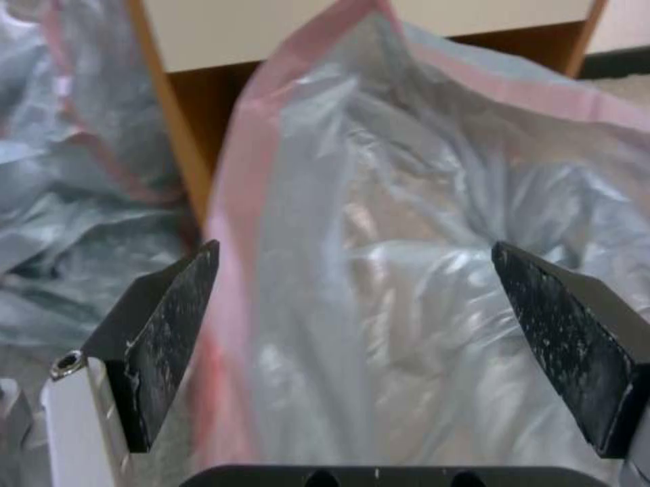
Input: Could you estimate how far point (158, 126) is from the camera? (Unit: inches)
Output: Roughly 15.1 inches.
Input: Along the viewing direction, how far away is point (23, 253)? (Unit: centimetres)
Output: Approximately 33.6 centimetres.
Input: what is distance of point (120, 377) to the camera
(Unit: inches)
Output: 2.9 inches.
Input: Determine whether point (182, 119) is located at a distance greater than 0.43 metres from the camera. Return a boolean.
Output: false
